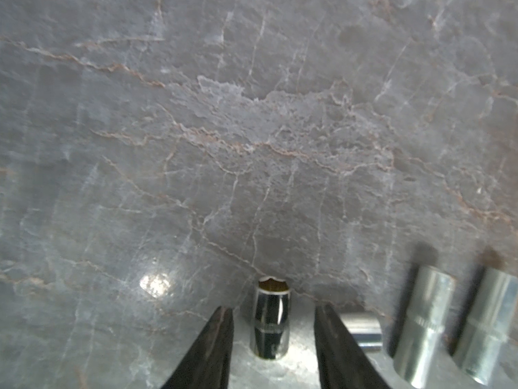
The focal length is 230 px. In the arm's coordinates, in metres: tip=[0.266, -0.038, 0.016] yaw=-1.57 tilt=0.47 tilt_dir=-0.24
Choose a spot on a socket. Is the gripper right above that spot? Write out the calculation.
Socket: pixel (270, 324)
Spot straight below the gripper: (273, 315)
Error right in the image ≈ -0.001 m
Error up in the image ≈ -0.001 m
Image right, in the arm's axes = (cos(yaw), sin(yaw)) = (cos(-1.57), sin(-1.57)) = (0.001, -1.000)
Image up, in the arm's axes = (-sin(yaw), cos(yaw)) = (1.000, 0.001)
Move = error right * image right + error up * image up = -0.001 * (0.001, -1.000) + (-0.001) * (1.000, 0.001) = (-0.001, 0.001) m
New position = tip + move = (0.266, -0.038) + (-0.001, 0.001) = (0.265, -0.037) m
Length of the move = sqrt((-0.001)^2 + 0.001^2) = 0.001 m
Lined up (within 0.02 m)? 0.001 < 0.02, so yes
